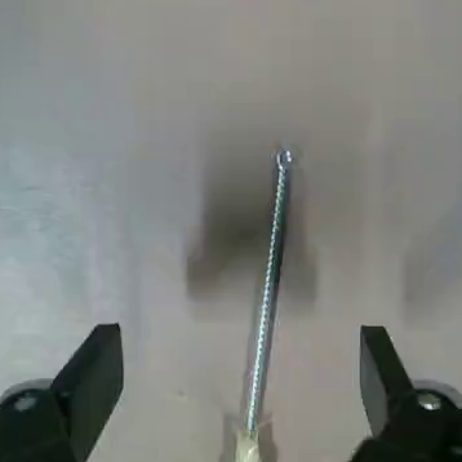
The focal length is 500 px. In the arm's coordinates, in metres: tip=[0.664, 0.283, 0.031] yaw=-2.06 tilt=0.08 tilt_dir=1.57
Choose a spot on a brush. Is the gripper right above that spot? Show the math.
Brush: pixel (270, 292)
Going straight down, the gripper lands at: (252, 306)
Gap right in the image ≈ 0.007 m
Gap up in the image ≈ 0.006 m
Image right, in the arm's axes = (cos(yaw), sin(yaw)) = (cos(-2.06), sin(-2.06)) = (-0.470, -0.883)
Image up, in the arm's axes = (-sin(yaw), cos(yaw)) = (0.883, -0.470)
Move = gap right × image right + gap up × image up = 0.007 × (-0.470, -0.883) + 0.006 × (0.883, -0.470) = (0.002, -0.009) m
Target = tip + move = (0.664, 0.283) + (0.002, -0.009) = (0.666, 0.274) m
Length of the move = √(0.002² + (-0.009)²) = 0.009 m
Lined up (within 0.02 m)? 0.009 < 0.02, so yes
